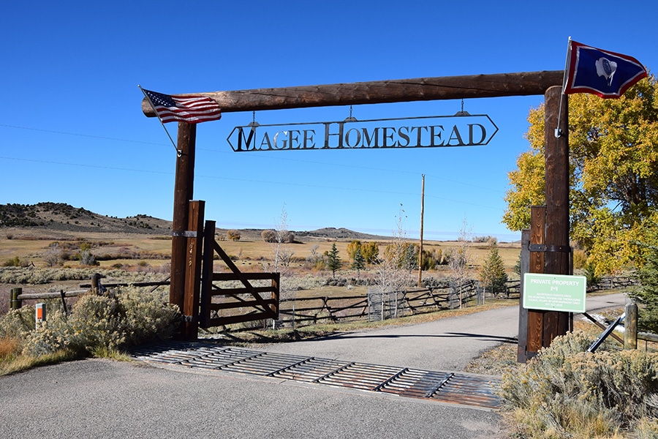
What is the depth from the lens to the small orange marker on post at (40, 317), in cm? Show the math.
Edge pixels: (37, 303), (37, 328)
Real size parallel to the image plane ≈ 39.0 cm
Size in pixels = 328 - 303 = 25 px
Focal length ≈ 560 px
Distance from the camera = focal length * real size / size in pixels = 560 * 39.0 / 25 = 873.6 cm
